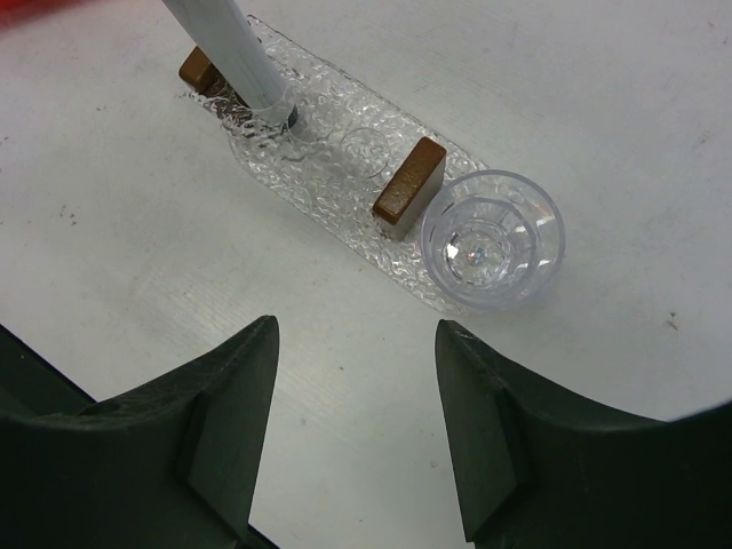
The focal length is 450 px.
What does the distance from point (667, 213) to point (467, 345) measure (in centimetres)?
31.0

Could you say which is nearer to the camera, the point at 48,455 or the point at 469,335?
the point at 48,455

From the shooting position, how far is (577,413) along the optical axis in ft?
0.236

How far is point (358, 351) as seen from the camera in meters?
0.361

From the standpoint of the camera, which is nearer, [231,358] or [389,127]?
[231,358]

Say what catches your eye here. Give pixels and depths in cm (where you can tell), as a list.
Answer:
- pale blue toothbrush (235, 52): 26.1 cm
- clear plastic cup (492, 240)
- tray (320, 189): 37.4 cm

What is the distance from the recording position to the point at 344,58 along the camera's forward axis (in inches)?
15.17

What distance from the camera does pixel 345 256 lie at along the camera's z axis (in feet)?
1.211

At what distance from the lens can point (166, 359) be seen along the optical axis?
15.04 inches

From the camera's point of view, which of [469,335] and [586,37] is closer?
[469,335]

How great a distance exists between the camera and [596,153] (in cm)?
35.0

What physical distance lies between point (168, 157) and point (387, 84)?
20.3 centimetres

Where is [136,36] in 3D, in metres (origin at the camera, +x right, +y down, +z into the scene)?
(-0.211, -0.221, 0.415)

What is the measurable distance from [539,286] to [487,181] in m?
0.069

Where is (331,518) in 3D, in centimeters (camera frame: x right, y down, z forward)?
(-2.6, 19.3, 35.2)

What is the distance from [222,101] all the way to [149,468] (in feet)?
1.036

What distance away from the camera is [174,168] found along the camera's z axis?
39.7 centimetres

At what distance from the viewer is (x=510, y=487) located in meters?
0.074
